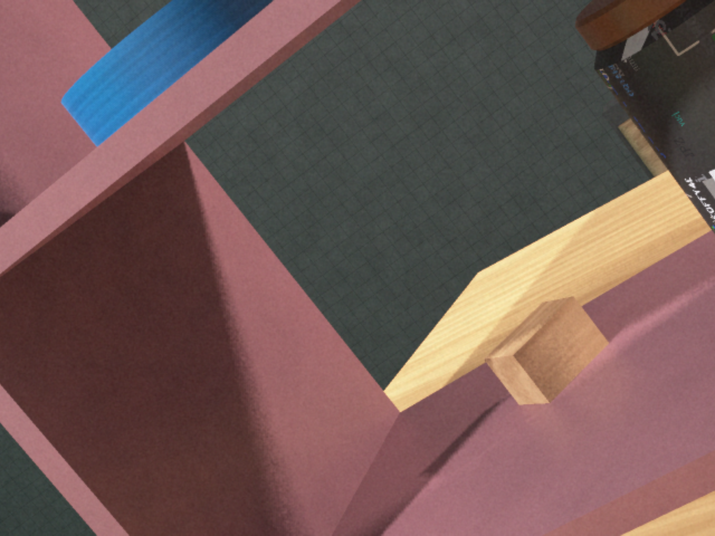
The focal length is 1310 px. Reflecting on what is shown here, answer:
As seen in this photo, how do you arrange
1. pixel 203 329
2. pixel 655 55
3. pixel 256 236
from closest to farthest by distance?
pixel 655 55 → pixel 203 329 → pixel 256 236

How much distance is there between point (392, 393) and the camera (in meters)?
0.85

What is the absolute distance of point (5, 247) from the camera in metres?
0.49

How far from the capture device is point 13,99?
62.1cm

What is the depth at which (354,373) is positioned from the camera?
727mm

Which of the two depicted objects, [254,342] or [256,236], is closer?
[254,342]

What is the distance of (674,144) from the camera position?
49.9 centimetres

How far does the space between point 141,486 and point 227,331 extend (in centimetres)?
12.2

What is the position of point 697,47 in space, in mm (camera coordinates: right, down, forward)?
(123, -80, 471)

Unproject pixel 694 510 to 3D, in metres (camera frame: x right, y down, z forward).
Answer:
(0.114, 0.083, 0.443)

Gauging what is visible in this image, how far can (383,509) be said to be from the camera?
617 millimetres

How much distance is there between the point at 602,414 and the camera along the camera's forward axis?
1.751ft

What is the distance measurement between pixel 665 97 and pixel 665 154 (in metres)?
0.03

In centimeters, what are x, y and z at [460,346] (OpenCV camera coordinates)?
(6.6, 5.0, 83.2)

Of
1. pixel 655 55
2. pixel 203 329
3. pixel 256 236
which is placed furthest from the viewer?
pixel 256 236

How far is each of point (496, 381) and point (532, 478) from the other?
0.15m

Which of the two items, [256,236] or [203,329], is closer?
[203,329]

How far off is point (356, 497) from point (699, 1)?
0.31 metres

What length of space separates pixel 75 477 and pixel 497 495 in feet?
0.56

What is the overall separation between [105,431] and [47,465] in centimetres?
3.1

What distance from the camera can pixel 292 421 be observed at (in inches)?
25.95

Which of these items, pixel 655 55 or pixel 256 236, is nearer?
pixel 655 55

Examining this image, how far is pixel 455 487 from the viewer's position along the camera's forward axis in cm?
57.7
